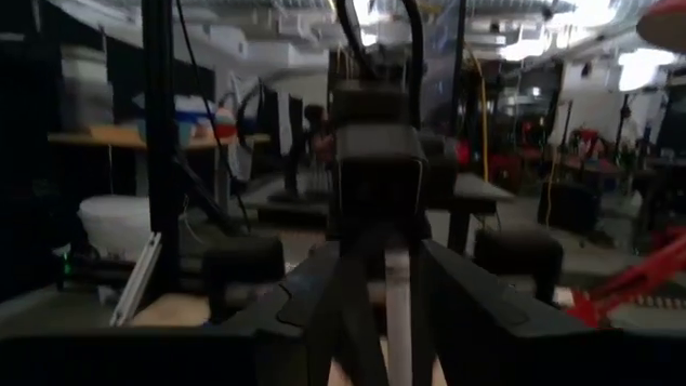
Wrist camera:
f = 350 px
Prompt: Is point <313, 67> nearer to the camera than point <401, 336>, or the other way round? Reply in plain English.
Response: point <401, 336>

Prompt: How much distance separates the camera from point <617, 186> (cm)? Reply in plain English.
Response: The camera is 403 centimetres from point <617, 186>.

Prompt: Report the depth value at point <627, 124>. (in cm) Reply in plain English.
Response: Roughly 413 centimetres from the viewpoint.

Prompt: At what distance from the camera does point <574, 61> appear (cm)? Reply in plain English.
Response: About 444 centimetres.

Prompt: Say the depth of point <584, 94>. (in cm) Reply in plain English.
Response: It's about 440 centimetres away.

Prompt: I'm checking: point <249, 124> further than 100 centimetres from the camera? (Y/N)
Response: Y

